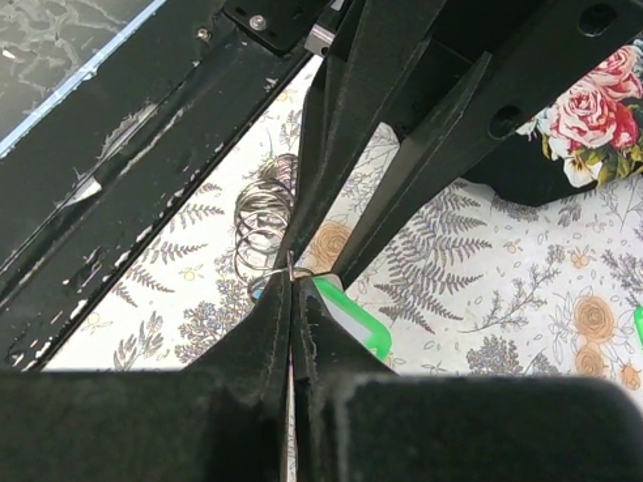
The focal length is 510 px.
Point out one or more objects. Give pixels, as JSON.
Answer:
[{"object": "metal wire coil", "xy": [264, 213]}]

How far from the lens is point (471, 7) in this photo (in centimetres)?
14.4

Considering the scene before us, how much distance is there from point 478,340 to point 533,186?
13.8 cm

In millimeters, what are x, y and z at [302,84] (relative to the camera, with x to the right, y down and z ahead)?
(-17, -138, 446)

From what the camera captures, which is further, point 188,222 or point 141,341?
point 188,222

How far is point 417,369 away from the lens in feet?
1.325

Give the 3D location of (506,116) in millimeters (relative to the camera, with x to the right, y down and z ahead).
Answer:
(52, -35, 147)

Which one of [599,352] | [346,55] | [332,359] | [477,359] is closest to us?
[332,359]

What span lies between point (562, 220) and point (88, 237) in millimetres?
406

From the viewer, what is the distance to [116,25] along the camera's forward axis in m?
0.414

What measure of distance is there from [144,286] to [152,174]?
8.8 cm

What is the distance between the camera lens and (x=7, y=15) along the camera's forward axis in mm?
393

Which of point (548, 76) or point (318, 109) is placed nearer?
point (548, 76)

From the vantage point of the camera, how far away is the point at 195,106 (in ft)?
1.359

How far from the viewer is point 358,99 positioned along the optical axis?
0.479ft

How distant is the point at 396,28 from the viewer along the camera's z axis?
0.442 ft

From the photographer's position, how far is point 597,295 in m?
0.463

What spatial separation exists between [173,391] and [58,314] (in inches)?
14.29
